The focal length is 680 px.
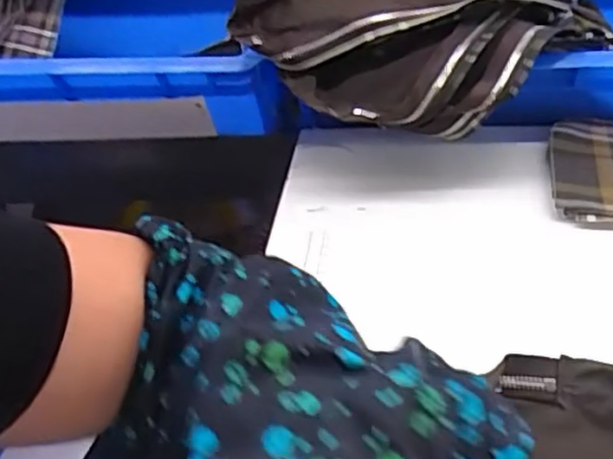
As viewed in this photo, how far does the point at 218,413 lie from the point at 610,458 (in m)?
0.187

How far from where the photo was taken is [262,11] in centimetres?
56.6

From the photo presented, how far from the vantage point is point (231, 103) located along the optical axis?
2.031 ft

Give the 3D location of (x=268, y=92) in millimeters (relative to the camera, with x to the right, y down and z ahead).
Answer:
(-31, -122, 612)

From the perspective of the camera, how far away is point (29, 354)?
29.6 cm

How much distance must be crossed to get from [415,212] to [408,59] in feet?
0.396

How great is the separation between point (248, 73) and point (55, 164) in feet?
0.722

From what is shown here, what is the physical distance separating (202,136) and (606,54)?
1.225 feet

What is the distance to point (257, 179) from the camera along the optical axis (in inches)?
26.31

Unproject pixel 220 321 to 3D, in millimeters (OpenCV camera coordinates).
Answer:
(-34, 38, 294)

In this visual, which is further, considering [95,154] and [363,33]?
[95,154]

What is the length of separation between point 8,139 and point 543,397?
0.521 m

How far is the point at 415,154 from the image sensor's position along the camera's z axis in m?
0.588

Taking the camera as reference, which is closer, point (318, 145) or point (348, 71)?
point (348, 71)

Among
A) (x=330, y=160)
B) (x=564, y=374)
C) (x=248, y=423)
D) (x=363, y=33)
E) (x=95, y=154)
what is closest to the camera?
(x=248, y=423)

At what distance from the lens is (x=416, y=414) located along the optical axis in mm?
229

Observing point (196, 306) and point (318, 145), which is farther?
point (318, 145)

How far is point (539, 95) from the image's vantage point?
0.588m

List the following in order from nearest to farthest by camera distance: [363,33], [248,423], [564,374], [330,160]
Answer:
1. [248,423]
2. [564,374]
3. [363,33]
4. [330,160]

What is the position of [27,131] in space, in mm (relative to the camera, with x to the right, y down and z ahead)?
(-241, -87, 644)

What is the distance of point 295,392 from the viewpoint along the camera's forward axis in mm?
266

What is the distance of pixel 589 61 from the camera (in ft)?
1.803

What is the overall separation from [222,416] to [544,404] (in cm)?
16.9
